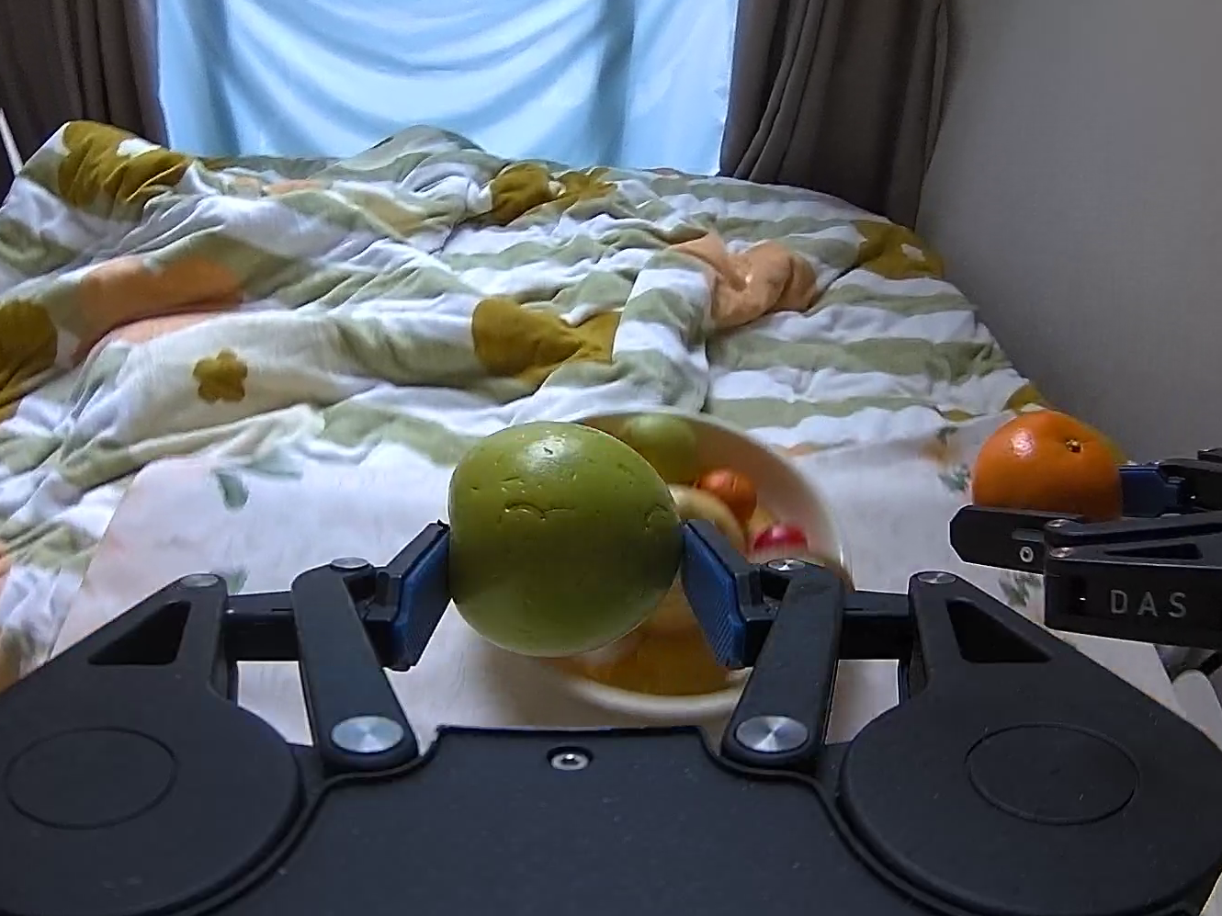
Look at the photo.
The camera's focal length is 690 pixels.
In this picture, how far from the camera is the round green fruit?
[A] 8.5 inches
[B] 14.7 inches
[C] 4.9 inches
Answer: C
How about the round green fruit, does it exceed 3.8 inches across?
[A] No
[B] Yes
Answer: A
